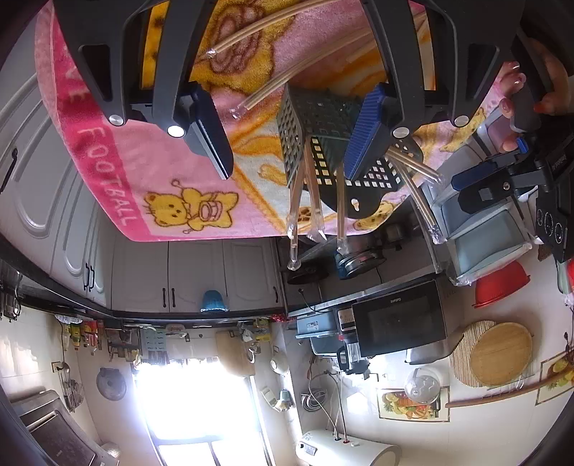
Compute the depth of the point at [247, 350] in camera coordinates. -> 159.4cm
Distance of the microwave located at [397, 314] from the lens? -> 77.7cm
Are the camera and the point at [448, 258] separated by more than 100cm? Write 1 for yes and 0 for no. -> 0
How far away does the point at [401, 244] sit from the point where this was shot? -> 116.1cm
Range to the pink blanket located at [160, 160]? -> 30.6cm
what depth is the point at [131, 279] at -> 111.9cm
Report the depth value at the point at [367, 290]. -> 96.1cm
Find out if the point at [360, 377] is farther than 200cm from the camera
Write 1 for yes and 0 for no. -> 0
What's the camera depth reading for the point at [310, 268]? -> 146.8cm
